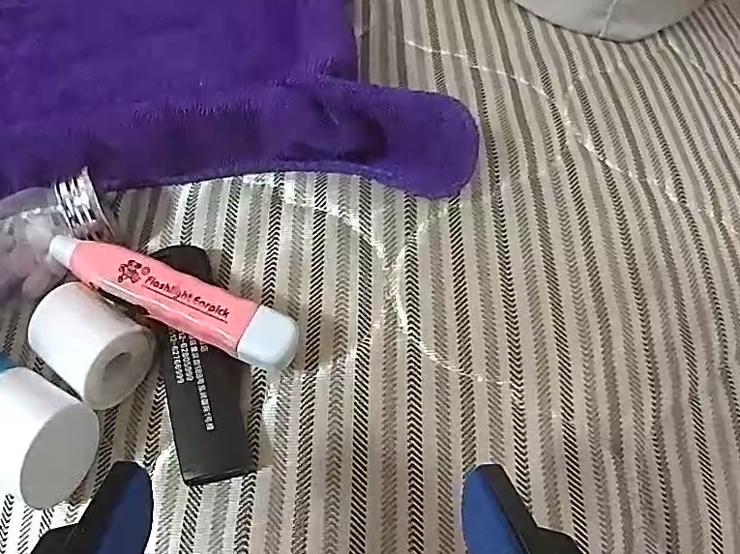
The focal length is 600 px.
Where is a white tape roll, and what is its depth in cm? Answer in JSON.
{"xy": [99, 350], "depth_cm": 16.5}
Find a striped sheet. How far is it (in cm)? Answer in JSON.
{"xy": [695, 298], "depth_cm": 18.0}
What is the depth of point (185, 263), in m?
0.197
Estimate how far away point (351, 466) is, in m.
0.169
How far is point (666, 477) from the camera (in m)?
0.155
